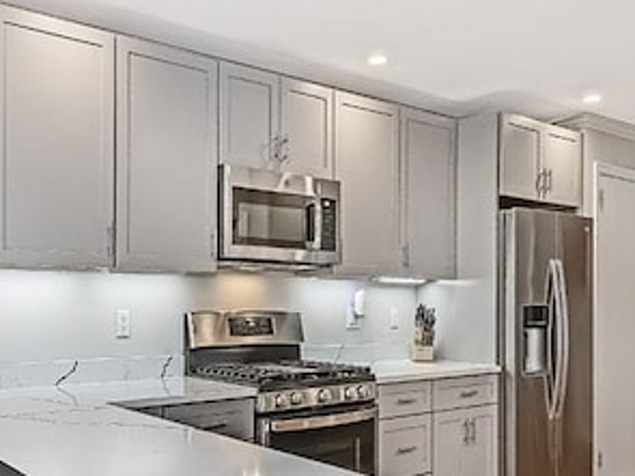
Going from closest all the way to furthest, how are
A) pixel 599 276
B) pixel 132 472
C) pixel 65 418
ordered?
pixel 132 472 → pixel 65 418 → pixel 599 276

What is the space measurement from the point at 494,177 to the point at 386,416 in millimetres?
1562

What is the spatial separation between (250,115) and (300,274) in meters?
0.86

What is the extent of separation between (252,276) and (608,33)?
1.95 m

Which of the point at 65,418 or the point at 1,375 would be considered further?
the point at 1,375

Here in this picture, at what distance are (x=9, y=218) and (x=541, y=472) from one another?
10.5 ft

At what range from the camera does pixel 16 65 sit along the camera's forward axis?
2.84m

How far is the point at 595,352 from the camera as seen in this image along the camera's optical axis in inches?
199

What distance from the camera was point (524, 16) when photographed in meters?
3.33

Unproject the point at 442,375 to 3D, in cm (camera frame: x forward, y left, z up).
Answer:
(401, -63, -72)

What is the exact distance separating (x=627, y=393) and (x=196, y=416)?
3426mm

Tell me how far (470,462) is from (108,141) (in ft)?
8.34

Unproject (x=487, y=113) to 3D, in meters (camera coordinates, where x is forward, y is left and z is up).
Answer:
(4.62, -0.95, 0.69)

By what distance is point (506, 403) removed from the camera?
4350 mm

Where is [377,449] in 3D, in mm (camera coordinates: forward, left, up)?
(3688, -282, -1018)

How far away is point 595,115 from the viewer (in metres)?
5.05

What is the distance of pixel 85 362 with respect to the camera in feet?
10.8

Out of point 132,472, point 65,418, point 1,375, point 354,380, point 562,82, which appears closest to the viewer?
point 132,472

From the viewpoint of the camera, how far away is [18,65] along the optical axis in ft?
9.35

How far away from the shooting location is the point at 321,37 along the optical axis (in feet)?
11.4

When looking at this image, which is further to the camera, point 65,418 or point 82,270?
point 82,270

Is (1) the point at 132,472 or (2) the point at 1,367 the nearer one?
(1) the point at 132,472

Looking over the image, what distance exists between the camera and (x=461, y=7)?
3.21m
